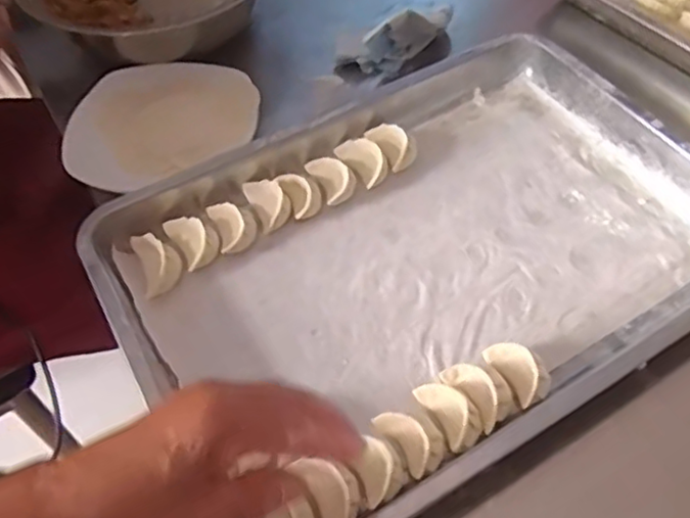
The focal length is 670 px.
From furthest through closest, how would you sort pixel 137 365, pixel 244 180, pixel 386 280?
pixel 244 180, pixel 386 280, pixel 137 365

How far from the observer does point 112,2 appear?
0.80 meters

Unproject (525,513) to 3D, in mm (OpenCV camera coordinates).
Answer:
(128, 179, 476)

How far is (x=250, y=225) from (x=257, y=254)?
27mm

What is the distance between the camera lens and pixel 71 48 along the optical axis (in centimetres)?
74.2

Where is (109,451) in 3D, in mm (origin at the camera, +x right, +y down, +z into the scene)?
(-105, 85, 306)

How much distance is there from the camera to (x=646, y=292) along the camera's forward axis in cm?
53.9

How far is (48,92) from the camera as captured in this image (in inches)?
31.58

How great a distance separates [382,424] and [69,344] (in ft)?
1.44

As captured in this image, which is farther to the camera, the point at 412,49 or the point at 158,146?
the point at 412,49

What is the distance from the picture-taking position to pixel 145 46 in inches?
27.93

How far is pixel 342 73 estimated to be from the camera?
739 mm

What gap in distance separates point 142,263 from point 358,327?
193 millimetres

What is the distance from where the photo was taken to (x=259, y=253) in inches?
23.08

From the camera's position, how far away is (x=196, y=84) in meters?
0.71

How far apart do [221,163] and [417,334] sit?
0.24 metres

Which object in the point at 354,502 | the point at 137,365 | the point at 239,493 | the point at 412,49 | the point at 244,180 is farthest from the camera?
the point at 412,49

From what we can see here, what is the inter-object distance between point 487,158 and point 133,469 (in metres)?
0.45

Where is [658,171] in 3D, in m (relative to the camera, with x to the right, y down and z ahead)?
(0.285, -0.080, 0.594)

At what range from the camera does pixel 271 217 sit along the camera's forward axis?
0.59 metres

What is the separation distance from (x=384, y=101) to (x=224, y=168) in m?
0.17

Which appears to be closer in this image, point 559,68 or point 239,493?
point 239,493

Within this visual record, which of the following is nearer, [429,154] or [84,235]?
[84,235]
